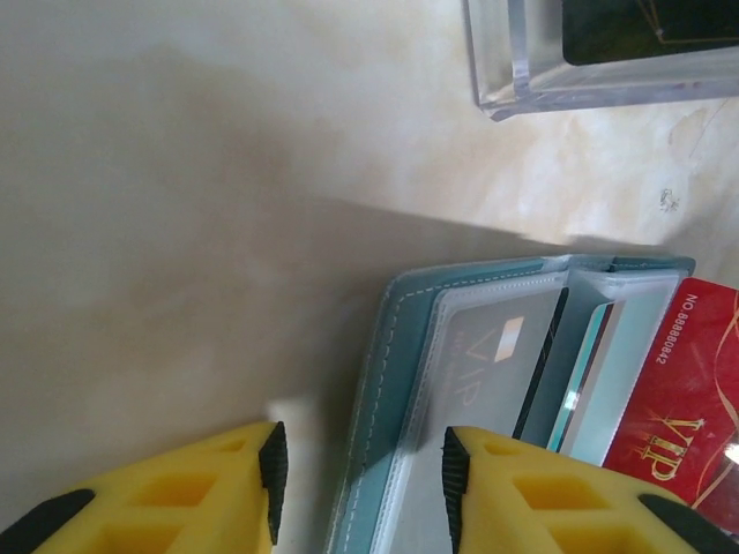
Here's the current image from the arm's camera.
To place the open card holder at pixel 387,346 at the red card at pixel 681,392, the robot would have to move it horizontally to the right in the image.
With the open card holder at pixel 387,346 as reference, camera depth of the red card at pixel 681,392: farther.
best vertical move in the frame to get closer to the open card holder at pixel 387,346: up
